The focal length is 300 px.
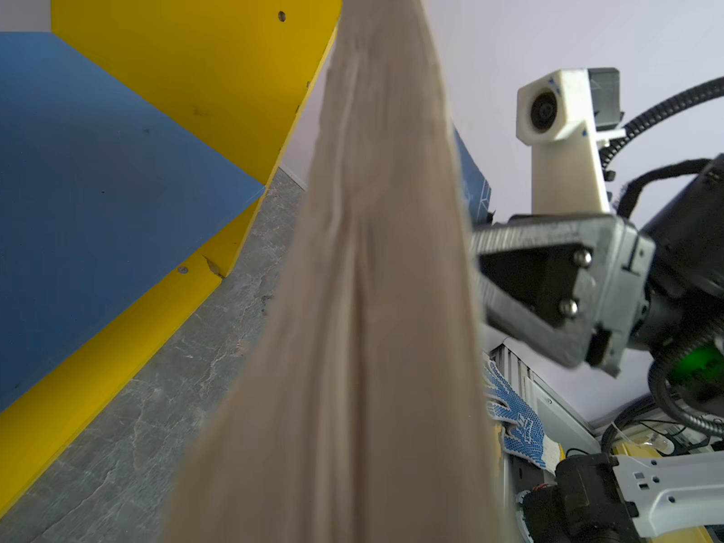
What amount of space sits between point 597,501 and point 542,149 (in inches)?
14.93

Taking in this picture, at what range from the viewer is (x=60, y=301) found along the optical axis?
17.4 centimetres

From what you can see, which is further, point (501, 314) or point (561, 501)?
point (561, 501)

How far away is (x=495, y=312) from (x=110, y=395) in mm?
306

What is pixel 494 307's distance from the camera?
0.389 ft

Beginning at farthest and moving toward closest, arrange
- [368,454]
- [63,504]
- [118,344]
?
[118,344] > [63,504] > [368,454]

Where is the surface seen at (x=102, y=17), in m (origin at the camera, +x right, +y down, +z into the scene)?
(-0.206, -0.191, 0.267)

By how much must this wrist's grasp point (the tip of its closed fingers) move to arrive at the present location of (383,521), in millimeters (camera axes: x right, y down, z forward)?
(-5, -2, -32)

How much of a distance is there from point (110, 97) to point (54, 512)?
0.952 ft

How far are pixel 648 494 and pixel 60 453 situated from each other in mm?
529

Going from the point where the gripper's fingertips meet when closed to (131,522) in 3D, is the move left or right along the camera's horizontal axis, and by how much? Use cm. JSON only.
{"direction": "left", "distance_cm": 17.3}

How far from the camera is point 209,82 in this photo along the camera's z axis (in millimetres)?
270

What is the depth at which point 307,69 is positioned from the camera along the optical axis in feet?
0.79

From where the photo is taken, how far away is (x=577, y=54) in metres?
0.40

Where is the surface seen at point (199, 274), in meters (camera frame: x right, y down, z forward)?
(-0.183, 0.003, 0.371)

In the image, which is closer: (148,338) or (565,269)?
(565,269)

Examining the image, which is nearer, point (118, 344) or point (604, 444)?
point (118, 344)

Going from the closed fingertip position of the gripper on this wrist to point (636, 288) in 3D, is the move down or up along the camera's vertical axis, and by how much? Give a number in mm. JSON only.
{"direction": "up", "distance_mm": 43}

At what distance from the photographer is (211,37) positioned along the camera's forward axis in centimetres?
25.0

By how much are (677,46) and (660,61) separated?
0.02m

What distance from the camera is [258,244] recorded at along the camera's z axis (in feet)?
1.52

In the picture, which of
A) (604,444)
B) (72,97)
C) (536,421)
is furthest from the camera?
(604,444)

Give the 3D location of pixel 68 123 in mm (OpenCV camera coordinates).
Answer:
(-207, -99, 240)

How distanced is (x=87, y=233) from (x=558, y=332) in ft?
0.86

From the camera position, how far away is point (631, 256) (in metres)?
0.12

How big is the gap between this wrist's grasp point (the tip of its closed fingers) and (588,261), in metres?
0.10

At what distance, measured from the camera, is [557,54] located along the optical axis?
41.1cm
